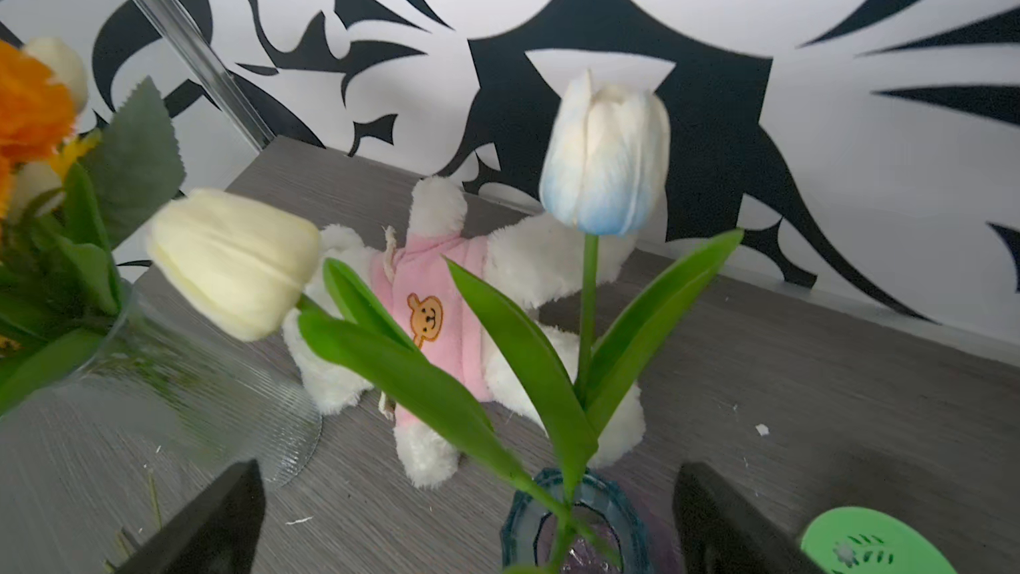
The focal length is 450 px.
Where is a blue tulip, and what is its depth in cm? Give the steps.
Pixel: (610, 135)
Edge pixels: (550, 140), (665, 177)
Size in pixels = sqrt((665 - 550)^2 + (177 - 140)^2) = 121 px
Real size ≈ 3.4 cm
Depth = focal length * real size / size in pixels = 450 * 3.4 / 121 = 12.6 cm
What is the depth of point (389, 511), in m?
0.344
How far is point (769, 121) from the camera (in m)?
0.297
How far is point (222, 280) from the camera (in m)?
0.116
